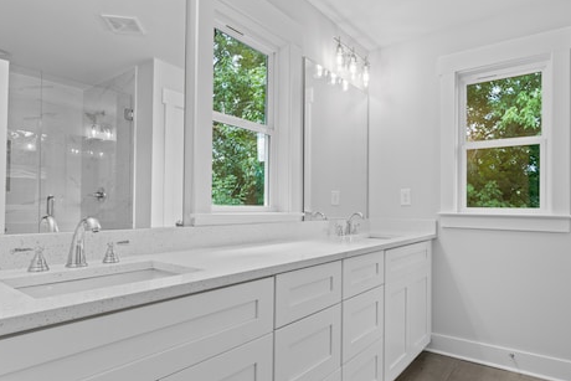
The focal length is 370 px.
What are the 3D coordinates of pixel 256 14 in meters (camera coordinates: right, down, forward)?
(-0.15, -0.95, 2.04)

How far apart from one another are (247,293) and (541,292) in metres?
2.12

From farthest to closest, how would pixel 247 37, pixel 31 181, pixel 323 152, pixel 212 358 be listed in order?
1. pixel 323 152
2. pixel 247 37
3. pixel 31 181
4. pixel 212 358

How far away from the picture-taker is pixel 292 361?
4.24 ft

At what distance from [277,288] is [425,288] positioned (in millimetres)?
1639

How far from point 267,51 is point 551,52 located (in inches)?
70.4

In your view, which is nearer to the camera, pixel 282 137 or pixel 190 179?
pixel 190 179

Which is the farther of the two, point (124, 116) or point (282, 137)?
point (282, 137)

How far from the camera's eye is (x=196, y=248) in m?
1.70

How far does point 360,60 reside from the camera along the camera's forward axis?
9.68ft

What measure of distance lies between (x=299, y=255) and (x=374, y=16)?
1.93 meters

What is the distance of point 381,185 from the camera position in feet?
9.79

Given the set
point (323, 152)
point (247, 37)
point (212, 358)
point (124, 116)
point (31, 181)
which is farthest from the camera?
point (323, 152)

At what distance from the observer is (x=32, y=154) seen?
121cm

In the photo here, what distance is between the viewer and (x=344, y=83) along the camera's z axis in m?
2.74

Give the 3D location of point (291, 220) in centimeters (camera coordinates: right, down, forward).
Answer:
(4, 18, 225)

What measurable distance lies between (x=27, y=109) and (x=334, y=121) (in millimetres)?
1864

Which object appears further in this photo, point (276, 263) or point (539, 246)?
point (539, 246)

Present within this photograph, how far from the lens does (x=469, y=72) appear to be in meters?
2.64

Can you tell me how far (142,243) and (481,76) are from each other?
2.51 meters

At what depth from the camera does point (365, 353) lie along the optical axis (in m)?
1.73

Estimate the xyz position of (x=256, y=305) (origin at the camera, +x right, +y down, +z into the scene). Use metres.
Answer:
(-0.09, 0.37, 1.17)

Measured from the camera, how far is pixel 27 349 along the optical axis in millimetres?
695
